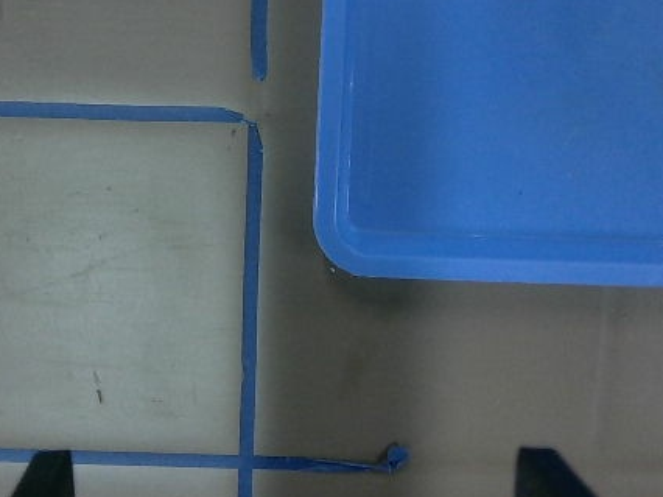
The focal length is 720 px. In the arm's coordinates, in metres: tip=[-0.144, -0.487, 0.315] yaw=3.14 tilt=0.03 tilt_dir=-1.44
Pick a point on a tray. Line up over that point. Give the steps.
Tray: pixel (526, 105)
Where the gripper would land: (266, 244)
Offset right in the picture ≈ 0.171 m
Offset up in the picture ≈ 0.088 m
Picture right, in the arm's axes = (cos(yaw), sin(yaw)) = (cos(3.14), sin(3.14)) = (-1.000, 0.002)
Picture up, in the arm's axes = (-sin(yaw), cos(yaw)) = (-0.002, -1.000)
Move = offset right × picture right + offset up × picture up = 0.171 × (-1.000, 0.002) + 0.088 × (-0.002, -1.000) = (-0.171, -0.088) m
Target = tip + move = (-0.144, -0.487) + (-0.171, -0.088) = (-0.315, -0.575) m
Distance to move = √((-0.171)² + (-0.088)²) = 0.192 m
Lined up before the move (within 0.02 m)? 0.192 ≥ 0.02, so no
